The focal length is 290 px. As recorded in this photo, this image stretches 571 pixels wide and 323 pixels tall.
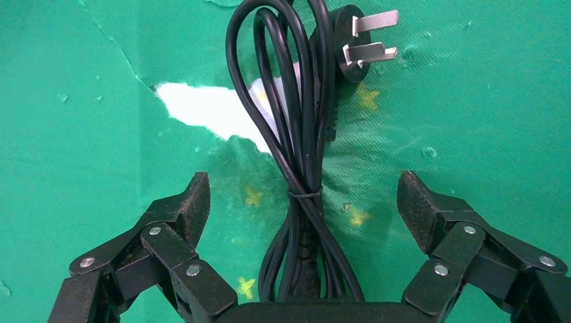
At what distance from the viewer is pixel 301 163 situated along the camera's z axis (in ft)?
0.485

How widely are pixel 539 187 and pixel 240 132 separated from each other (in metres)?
0.166

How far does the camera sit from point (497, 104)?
15.1 centimetres

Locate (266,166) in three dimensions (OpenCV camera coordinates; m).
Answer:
(-0.012, 0.001, 0.181)

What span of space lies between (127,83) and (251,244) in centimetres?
13.8

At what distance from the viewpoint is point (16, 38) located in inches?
8.46

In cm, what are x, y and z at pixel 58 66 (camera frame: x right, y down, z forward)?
(-16.5, -7.2, 21.0)

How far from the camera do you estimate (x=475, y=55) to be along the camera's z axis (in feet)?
0.493

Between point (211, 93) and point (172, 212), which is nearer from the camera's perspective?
point (172, 212)

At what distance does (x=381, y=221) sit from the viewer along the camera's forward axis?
17.1cm

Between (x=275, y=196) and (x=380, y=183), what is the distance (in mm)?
63

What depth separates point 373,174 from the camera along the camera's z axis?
0.551ft

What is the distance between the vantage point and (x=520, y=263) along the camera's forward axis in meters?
0.092

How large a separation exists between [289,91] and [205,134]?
75 mm

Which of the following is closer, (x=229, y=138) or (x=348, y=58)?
(x=348, y=58)

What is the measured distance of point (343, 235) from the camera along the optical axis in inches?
7.02

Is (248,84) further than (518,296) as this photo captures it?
Yes

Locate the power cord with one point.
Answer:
(303,169)
